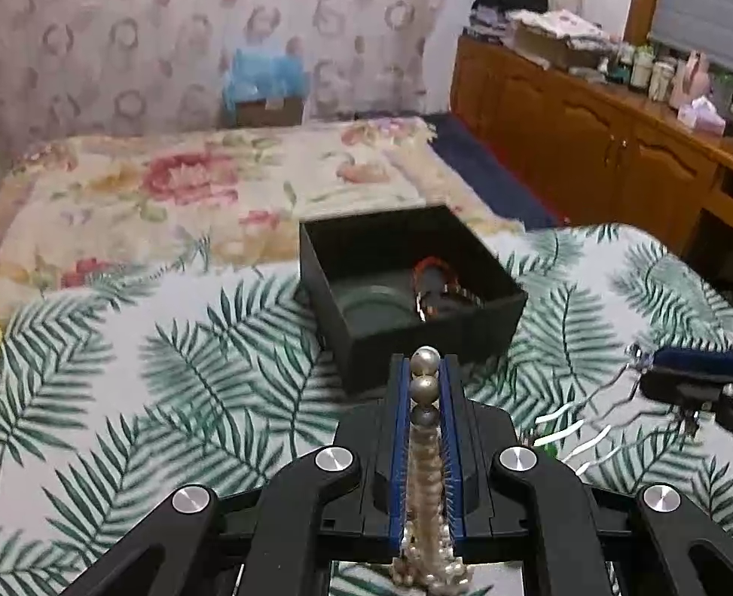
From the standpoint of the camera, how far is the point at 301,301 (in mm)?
364

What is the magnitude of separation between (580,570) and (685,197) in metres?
1.48

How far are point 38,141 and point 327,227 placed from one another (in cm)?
208.2

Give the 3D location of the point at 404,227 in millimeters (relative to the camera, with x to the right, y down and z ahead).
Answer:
(32, -58, 380)

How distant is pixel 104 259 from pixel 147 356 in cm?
63.1

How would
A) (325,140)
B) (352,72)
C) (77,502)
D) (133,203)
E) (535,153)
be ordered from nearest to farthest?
(77,502) < (133,203) < (325,140) < (535,153) < (352,72)

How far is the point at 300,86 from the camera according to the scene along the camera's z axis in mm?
1892

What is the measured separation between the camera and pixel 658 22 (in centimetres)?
143.9

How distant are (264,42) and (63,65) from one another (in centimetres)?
93.5

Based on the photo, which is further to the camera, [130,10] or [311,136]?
[130,10]

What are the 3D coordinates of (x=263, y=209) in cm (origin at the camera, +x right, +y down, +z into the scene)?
(-23.5, -19.3, 101.3)

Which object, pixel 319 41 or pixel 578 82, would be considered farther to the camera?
pixel 319 41

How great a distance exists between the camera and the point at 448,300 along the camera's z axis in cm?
36.7

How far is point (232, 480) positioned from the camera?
0.24 m

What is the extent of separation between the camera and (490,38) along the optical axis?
1.91 meters

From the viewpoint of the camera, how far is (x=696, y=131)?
1.11m

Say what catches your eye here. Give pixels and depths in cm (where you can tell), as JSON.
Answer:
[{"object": "floral quilt", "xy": [215, 186], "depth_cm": 108.3}, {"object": "pearl necklace", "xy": [426, 487]}, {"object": "wooden cabinet", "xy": [615, 148], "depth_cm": 136.6}, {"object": "black open box", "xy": [411, 295], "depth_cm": 37.4}]

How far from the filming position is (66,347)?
0.30 m
